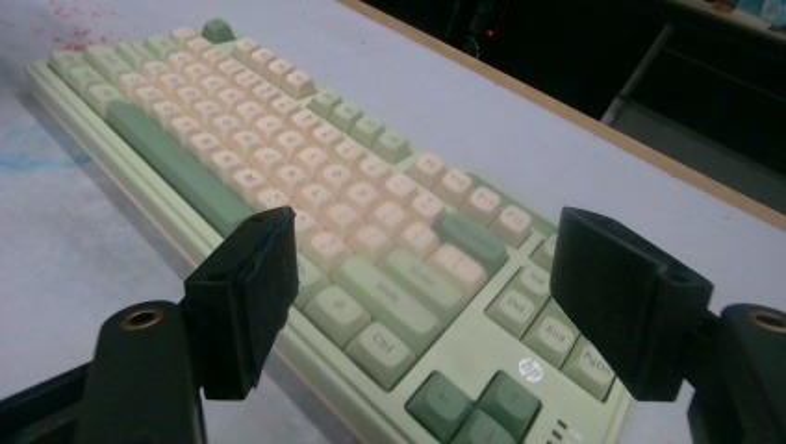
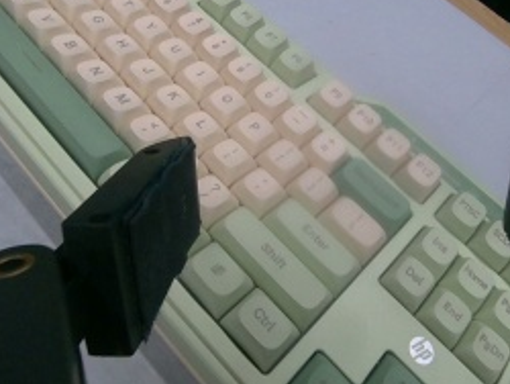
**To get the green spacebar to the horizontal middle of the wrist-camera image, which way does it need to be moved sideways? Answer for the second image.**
right

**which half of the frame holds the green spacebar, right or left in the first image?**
left

